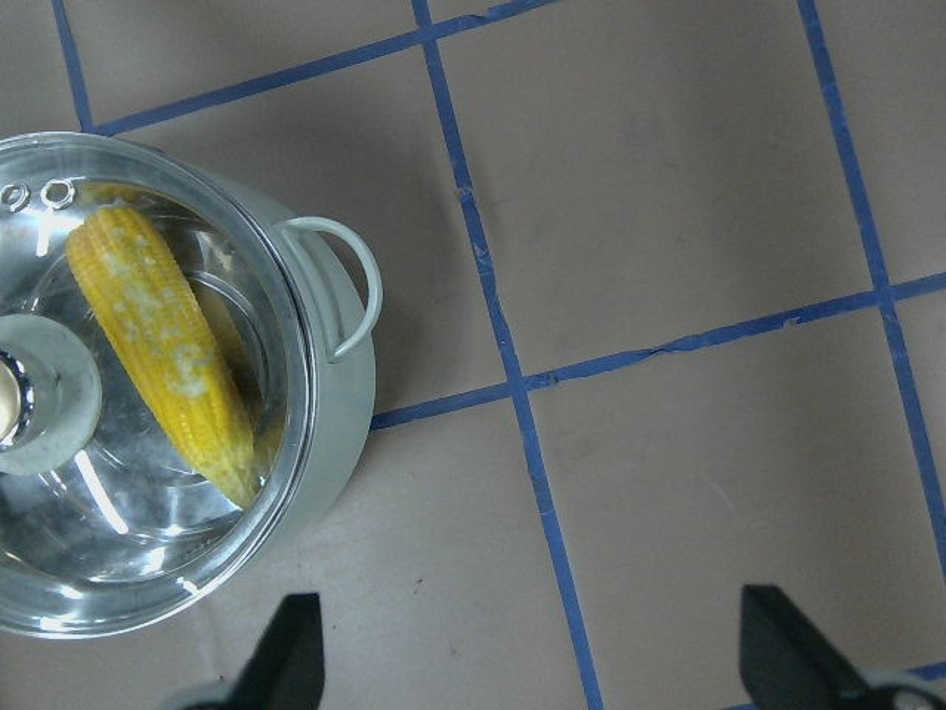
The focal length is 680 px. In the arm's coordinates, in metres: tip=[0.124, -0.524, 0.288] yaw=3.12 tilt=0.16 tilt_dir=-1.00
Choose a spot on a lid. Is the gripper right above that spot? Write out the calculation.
Lid: pixel (116, 531)
Spot straight below the gripper: (537, 463)
Gap right in the image ≈ -0.245 m
Gap up in the image ≈ -0.031 m
Image right, in the arm's axes = (cos(yaw), sin(yaw)) = (cos(3.12), sin(3.12)) = (-1.000, 0.022)
Image up, in the arm's axes = (-sin(yaw), cos(yaw)) = (-0.022, -1.000)
Move = gap right × image right + gap up × image up = -0.245 × (-1.000, 0.022) + (-0.031) × (-0.022, -1.000) = (0.246, 0.026) m
Target = tip + move = (0.124, -0.524) + (0.246, 0.026) = (0.370, -0.498) m
Distance to move = √(0.246² + 0.026²) = 0.247 m
Lined up (within 0.02 m)? 0.247 ≥ 0.02, so no
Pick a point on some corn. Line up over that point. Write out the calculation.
Corn: pixel (129, 277)
Spot straight below the gripper: (537, 463)
Gap right in the image ≈ -0.218 m
Gap up in the image ≈ 0.112 m
Image right, in the arm's axes = (cos(yaw), sin(yaw)) = (cos(3.12), sin(3.12)) = (-1.000, 0.022)
Image up, in the arm's axes = (-sin(yaw), cos(yaw)) = (-0.022, -1.000)
Move = gap right × image right + gap up × image up = -0.218 × (-1.000, 0.022) + 0.112 × (-0.022, -1.000) = (0.216, -0.117) m
Target = tip + move = (0.124, -0.524) + (0.216, -0.117) = (0.340, -0.641) m
Distance to move = √(0.216² + (-0.117)²) = 0.246 m
Lined up to begin with (within 0.02 m)? 0.246 ≥ 0.02, so no
